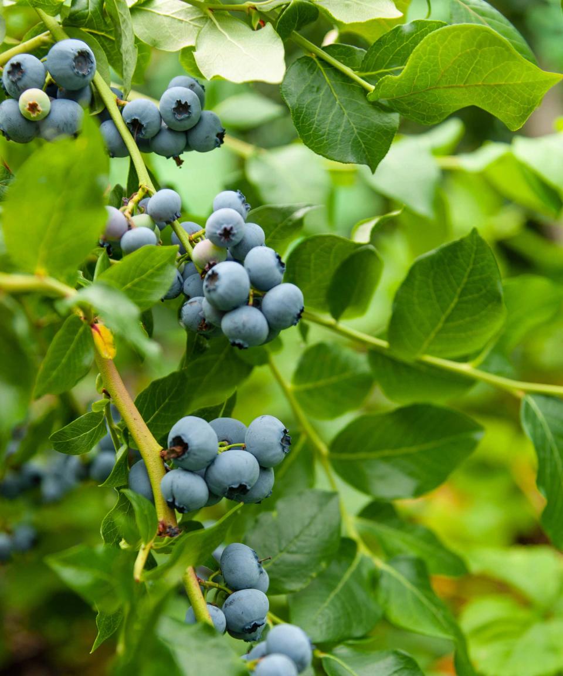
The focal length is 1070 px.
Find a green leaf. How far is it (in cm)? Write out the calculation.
Location: (465, 78)
Opposite edges: (379, 80), (560, 76)
Size in pixels = sqrt((560 - 379)^2 + (80 - 76)^2) = 181 px
Physical size ≈ 5.9 cm
Depth = focal length * physical size / size in pixels = 1070 * 5.9 / 181 = 34.9 cm
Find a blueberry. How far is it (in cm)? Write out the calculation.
Location: (233, 473)
Opposite edges: (208, 485), (257, 460)
Size in pixels = sqrt((257 - 208)^2 + (485 - 460)^2) = 55 px
Physical size ≈ 1.5 cm
Depth = focal length * physical size / size in pixels = 1070 * 1.5 / 55 = 29.2 cm
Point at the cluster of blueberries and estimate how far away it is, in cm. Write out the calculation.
Location: (217, 462)
Opposite edges: (129, 486), (290, 441)
Size in pixels = sqrt((290 - 129)^2 + (486 - 441)^2) = 167 px
Physical size ≈ 4.7 cm
Depth = focal length * physical size / size in pixels = 1070 * 4.7 / 167 = 30.1 cm
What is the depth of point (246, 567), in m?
0.310
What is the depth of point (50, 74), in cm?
33.5
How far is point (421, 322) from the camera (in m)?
0.418
